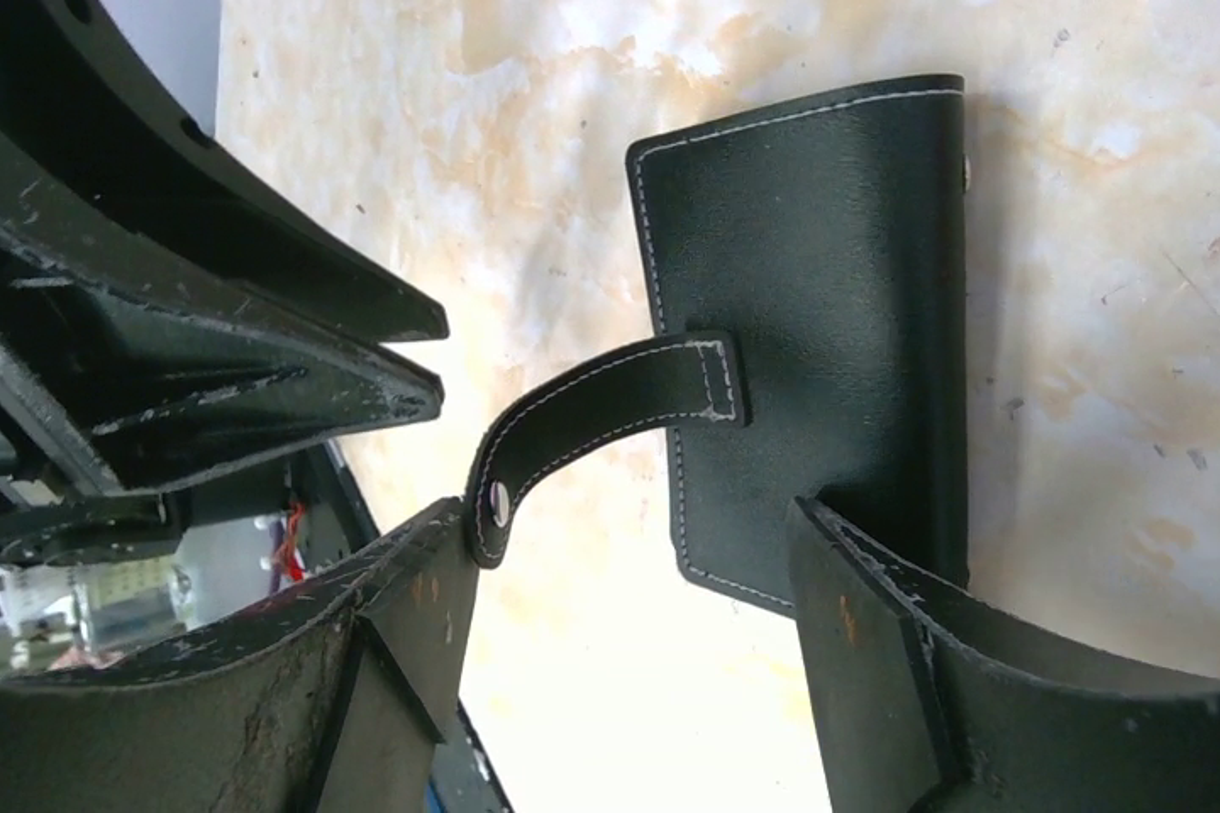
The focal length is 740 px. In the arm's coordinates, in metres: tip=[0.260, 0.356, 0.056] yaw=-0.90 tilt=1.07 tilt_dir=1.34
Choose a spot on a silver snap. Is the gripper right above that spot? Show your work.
Silver snap: at (504, 503)
Where the gripper would land: (721, 492)
Gap right in the image ≈ -0.010 m
Gap up in the image ≈ 0.003 m
Image right, in the arm's axes = (cos(yaw), sin(yaw)) = (cos(-0.90), sin(-0.90)) = (0.622, -0.783)
Image up, in the arm's axes = (-sin(yaw), cos(yaw)) = (0.783, 0.622)
Move = gap right × image right + gap up × image up = -0.010 × (0.622, -0.783) + 0.003 × (0.783, 0.622) = (-0.004, 0.010) m
Goal = tip + move = (0.260, 0.356) + (-0.004, 0.010) = (0.256, 0.366) m
Length of the move = √((-0.004)² + 0.010²) = 0.011 m
Lined up (within 0.02 m)? 0.011 < 0.02, so yes
